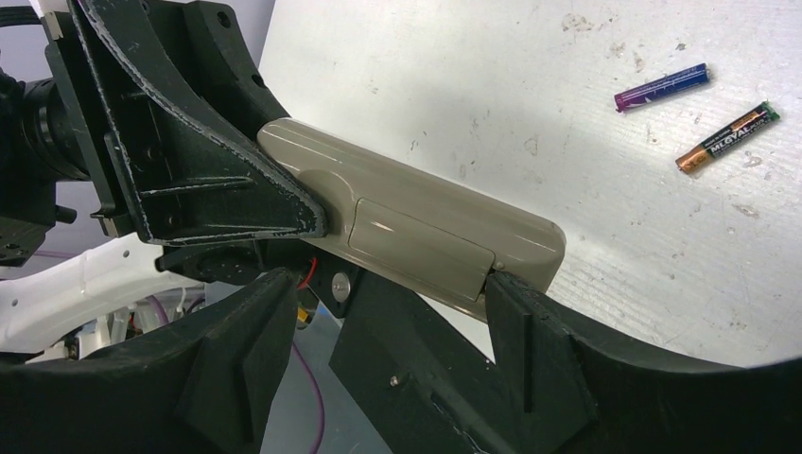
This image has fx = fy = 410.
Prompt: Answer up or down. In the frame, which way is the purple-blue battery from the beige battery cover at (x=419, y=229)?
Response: up

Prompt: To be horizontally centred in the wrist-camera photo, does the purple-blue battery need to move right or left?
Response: left

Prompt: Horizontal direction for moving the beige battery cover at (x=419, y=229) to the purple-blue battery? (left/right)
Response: right

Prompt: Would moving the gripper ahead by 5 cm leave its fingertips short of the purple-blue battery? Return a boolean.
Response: true

